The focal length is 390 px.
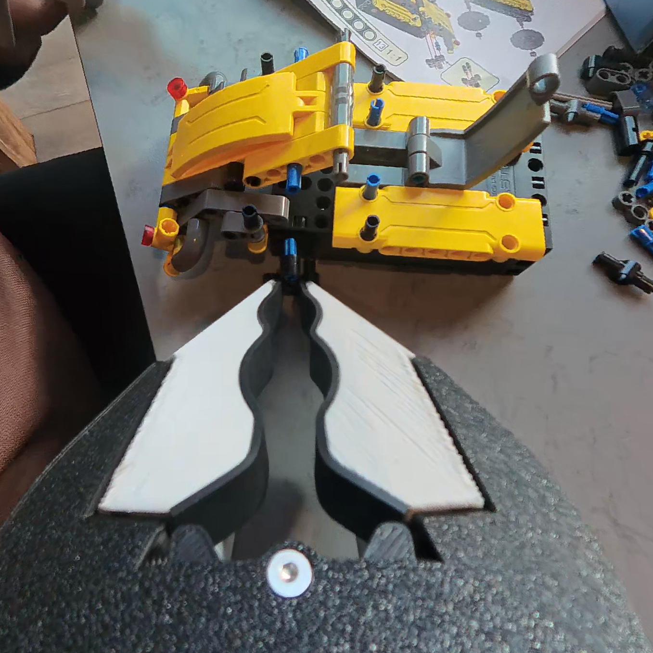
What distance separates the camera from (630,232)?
7.22 inches

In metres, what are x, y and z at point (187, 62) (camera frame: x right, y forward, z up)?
(-0.072, 0.191, 0.135)

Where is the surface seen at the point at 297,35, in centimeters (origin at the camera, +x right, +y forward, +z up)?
(-1.7, 20.1, 15.2)

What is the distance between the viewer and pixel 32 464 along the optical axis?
0.550 feet

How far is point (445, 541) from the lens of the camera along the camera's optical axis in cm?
6.1

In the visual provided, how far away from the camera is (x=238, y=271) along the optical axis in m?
0.163

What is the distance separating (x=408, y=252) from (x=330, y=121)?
2.00 inches

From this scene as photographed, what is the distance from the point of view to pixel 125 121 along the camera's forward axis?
179 millimetres

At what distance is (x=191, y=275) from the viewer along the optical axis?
0.528 feet

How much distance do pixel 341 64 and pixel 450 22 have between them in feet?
0.422

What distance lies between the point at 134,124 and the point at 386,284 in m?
0.143

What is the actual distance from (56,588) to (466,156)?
162 mm

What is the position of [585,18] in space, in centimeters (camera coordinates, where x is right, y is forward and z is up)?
(13.3, 21.6, 16.2)

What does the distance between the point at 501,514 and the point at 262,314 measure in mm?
76

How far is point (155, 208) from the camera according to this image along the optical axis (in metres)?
0.168

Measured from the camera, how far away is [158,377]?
0.087 metres

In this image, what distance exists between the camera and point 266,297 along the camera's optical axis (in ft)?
0.397
